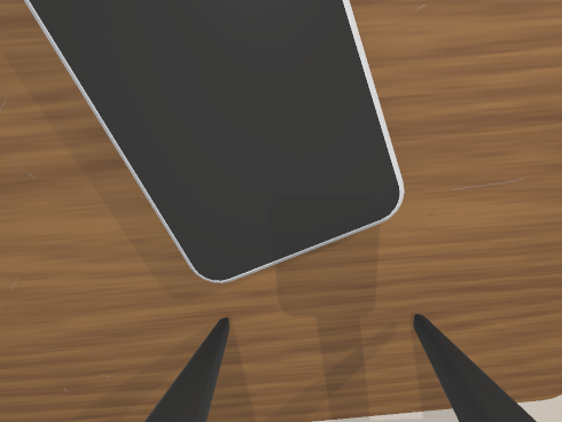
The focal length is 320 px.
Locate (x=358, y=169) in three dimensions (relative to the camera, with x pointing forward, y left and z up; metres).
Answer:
(0.097, -0.024, 0.013)

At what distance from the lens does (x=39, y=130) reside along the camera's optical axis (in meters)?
0.104

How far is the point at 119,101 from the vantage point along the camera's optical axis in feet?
0.304

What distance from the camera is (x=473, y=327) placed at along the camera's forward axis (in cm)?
12.6

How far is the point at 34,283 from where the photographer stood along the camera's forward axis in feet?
0.399

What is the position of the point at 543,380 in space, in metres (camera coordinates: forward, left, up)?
(0.135, -0.118, -0.076)

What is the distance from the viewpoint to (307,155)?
96 millimetres

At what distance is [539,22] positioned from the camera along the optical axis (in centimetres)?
9.1

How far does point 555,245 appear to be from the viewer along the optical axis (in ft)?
0.373

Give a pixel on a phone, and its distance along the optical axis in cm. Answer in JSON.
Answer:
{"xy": [224, 92], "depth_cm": 9.1}

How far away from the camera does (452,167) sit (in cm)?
10.5
